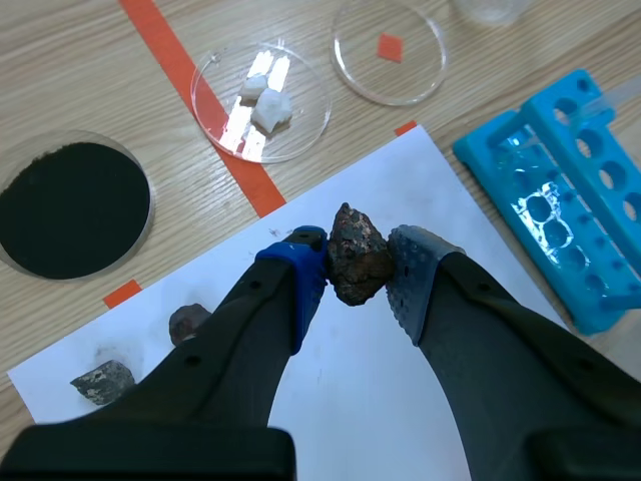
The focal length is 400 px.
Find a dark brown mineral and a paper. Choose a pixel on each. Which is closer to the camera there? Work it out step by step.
Dark brown mineral: pixel (359, 260), depth ≈ 13.3 cm
Paper: pixel (362, 403), depth ≈ 23.8 cm
Comparison: 13.3 < 23.8
Closer: dark brown mineral
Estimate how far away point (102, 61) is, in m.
0.25
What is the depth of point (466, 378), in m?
0.10
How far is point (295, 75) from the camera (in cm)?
27.8
